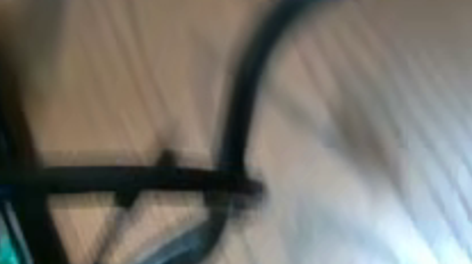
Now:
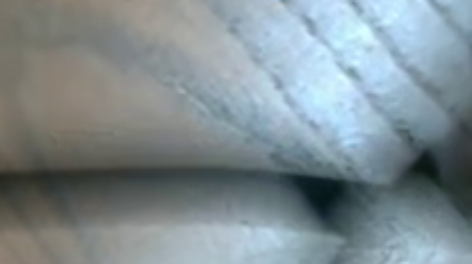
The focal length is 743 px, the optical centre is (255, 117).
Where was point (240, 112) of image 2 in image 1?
out of view
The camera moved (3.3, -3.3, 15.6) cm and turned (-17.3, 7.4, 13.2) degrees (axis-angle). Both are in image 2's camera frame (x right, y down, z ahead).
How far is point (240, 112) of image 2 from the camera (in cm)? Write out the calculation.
Same point in image 1: out of view, so can't triangulate
Estimated depth ≈ 12.9 cm
